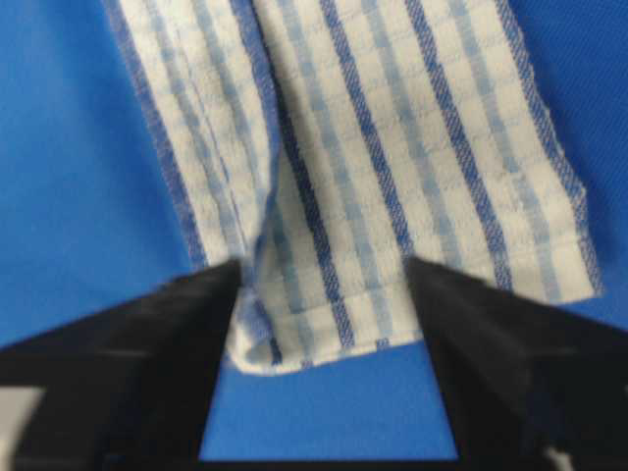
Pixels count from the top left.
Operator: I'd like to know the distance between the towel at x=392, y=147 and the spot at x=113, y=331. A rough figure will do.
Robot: About 14 cm.
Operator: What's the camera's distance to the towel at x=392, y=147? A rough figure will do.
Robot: About 21 cm.
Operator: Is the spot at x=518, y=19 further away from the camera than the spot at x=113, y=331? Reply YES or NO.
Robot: YES.
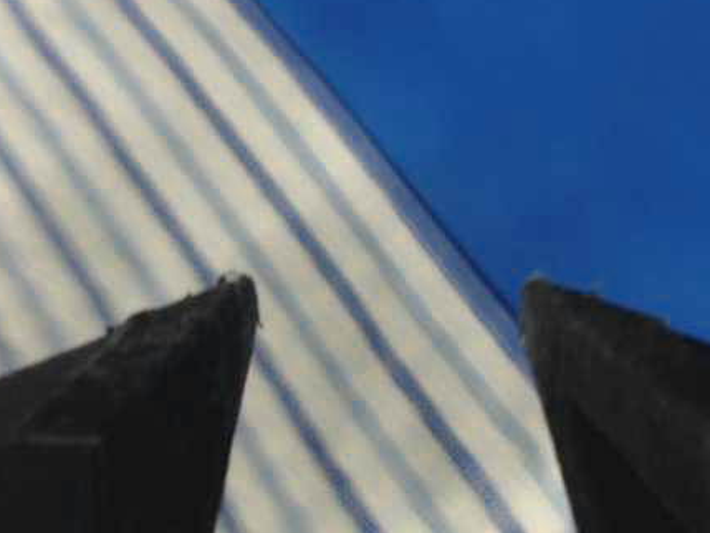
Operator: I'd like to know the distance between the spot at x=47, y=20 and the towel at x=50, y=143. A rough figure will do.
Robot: About 4 cm.
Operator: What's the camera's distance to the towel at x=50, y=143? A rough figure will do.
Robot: About 31 cm.
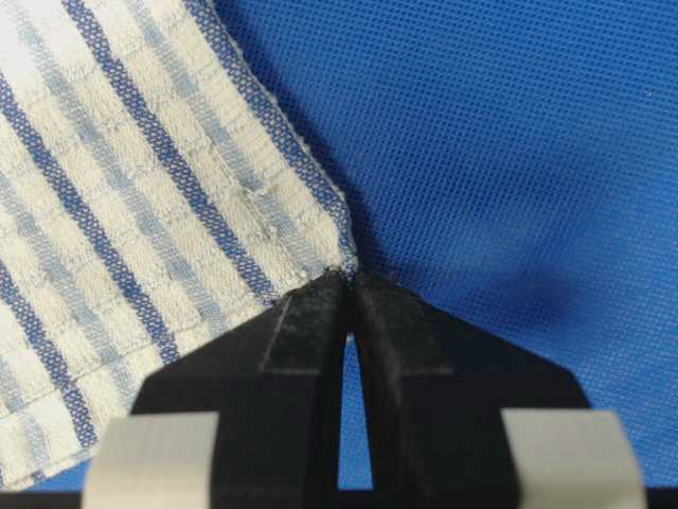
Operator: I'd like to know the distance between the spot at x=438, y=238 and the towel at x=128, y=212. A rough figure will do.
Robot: About 8 cm.
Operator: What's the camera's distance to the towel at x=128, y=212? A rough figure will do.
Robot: About 18 cm.
